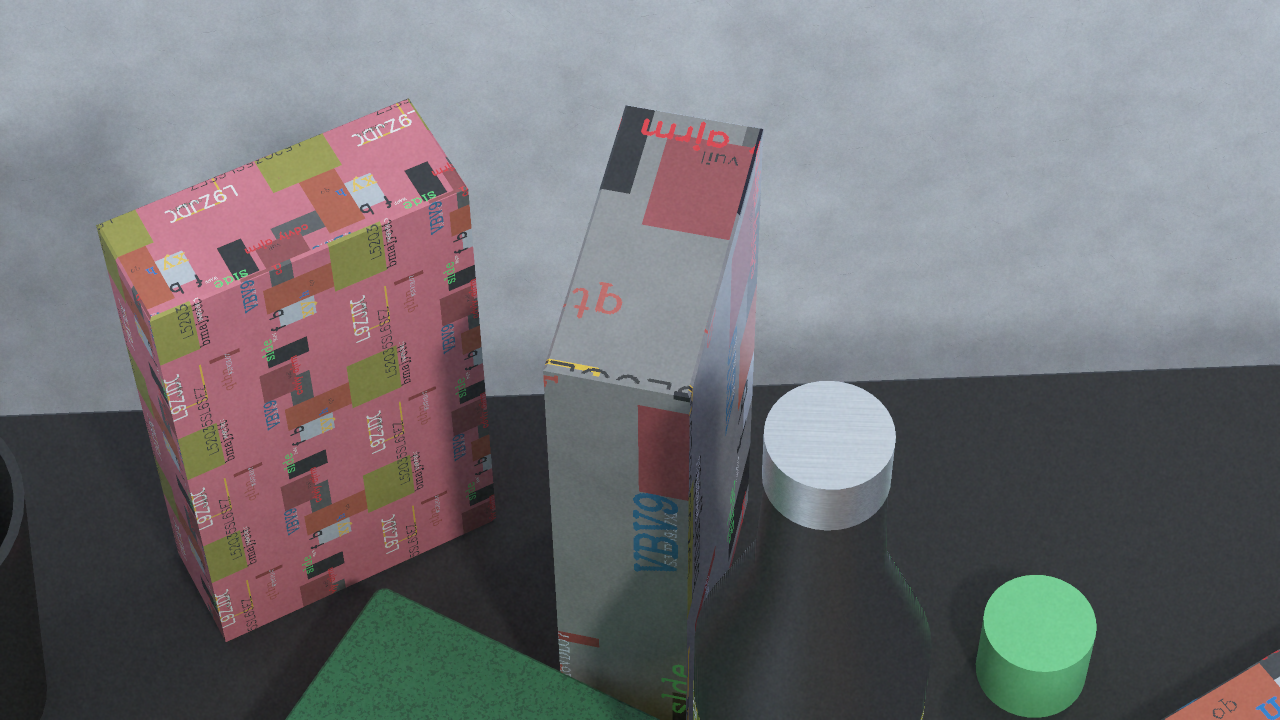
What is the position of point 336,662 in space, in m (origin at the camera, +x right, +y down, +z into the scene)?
(-0.089, 0.088, 0.860)

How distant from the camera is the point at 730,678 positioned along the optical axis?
729mm

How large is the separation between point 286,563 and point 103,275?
55.8cm

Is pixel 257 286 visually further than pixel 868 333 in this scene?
No

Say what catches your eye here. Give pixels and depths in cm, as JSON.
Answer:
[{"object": "box", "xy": [654, 404], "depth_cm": 74.2}]

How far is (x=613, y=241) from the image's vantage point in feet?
2.507

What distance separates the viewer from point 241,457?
2.747 ft

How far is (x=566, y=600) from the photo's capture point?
83.0cm

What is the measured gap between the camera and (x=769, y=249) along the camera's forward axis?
1423 mm

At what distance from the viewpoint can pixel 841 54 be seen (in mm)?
1311

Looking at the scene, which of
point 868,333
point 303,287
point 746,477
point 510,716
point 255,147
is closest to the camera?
point 303,287

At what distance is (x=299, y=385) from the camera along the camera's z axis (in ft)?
2.708

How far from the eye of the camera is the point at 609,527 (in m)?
0.794

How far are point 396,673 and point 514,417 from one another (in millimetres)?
125

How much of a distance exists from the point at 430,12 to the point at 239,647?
0.443 m

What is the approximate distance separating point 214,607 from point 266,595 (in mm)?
16

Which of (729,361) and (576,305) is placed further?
(729,361)

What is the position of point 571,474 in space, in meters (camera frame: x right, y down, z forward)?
(-0.018, 0.030, 0.777)
